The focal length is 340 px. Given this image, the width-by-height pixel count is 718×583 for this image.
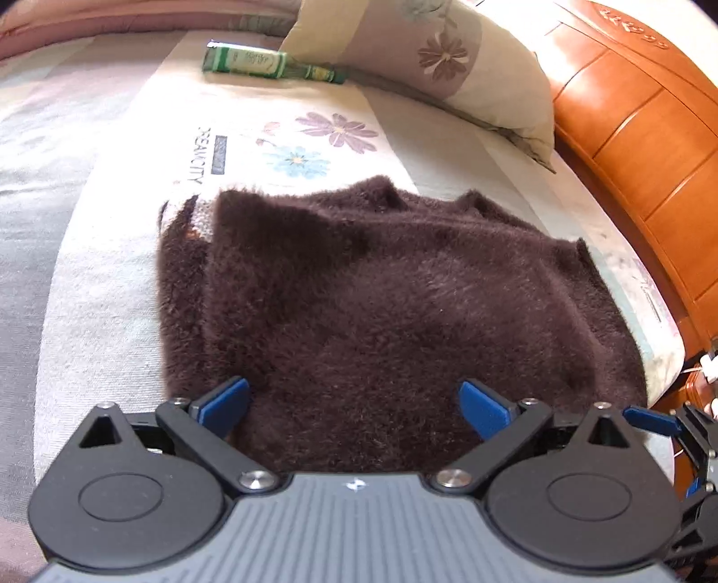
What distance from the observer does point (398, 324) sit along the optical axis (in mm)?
202

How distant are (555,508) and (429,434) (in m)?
0.129

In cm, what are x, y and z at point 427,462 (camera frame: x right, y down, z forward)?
(3.8, 8.8, 16.3)

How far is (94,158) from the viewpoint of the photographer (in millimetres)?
230

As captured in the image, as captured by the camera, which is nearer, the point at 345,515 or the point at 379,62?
the point at 345,515

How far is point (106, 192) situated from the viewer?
21.7cm

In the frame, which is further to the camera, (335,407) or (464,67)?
(464,67)

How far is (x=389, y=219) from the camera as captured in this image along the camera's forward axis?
0.250 metres

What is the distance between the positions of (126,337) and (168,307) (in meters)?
0.044

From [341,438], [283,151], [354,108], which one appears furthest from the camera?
[354,108]

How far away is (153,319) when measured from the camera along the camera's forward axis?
0.604 feet

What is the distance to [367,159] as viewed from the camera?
0.369 meters

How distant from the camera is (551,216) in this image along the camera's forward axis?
495 mm

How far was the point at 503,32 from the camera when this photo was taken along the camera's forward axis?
1.638ft

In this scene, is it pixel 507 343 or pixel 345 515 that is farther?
pixel 507 343

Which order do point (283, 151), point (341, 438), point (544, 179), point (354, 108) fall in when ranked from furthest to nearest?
point (544, 179)
point (354, 108)
point (283, 151)
point (341, 438)

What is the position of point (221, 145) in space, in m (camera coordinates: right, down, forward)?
(-0.138, -0.156, 0.298)

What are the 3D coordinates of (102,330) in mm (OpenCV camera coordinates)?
(-159, 19, 165)

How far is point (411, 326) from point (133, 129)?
0.346 m

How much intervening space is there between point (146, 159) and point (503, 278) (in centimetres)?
34.0

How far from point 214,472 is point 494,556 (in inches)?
2.41

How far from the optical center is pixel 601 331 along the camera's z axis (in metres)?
0.303

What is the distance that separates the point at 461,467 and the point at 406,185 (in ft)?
1.126
